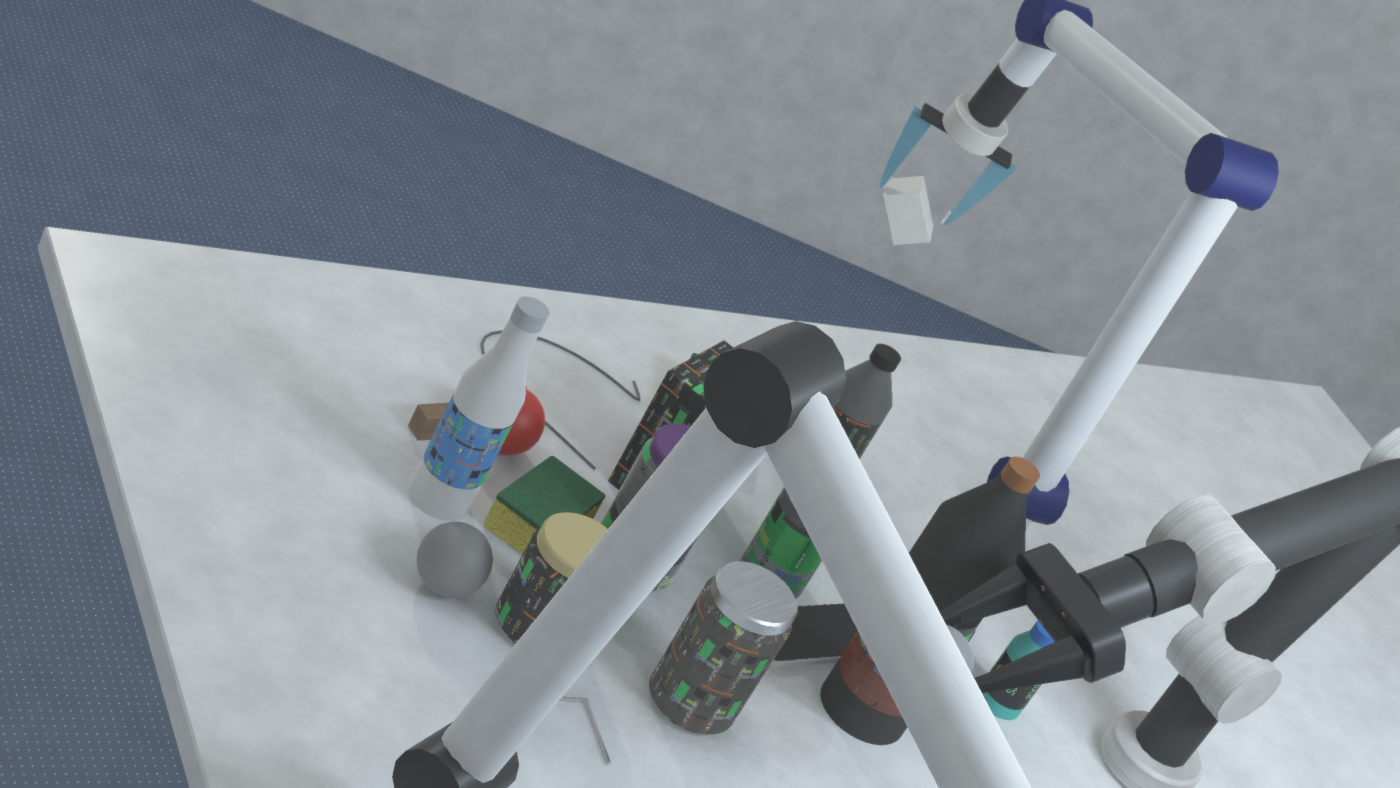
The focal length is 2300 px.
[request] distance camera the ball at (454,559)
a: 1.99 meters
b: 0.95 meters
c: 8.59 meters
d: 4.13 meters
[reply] a
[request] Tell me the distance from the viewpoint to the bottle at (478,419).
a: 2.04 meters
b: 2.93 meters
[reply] a
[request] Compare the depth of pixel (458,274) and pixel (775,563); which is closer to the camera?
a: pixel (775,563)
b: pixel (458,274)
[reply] a
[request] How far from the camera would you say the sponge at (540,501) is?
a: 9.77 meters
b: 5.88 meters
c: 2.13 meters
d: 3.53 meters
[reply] c
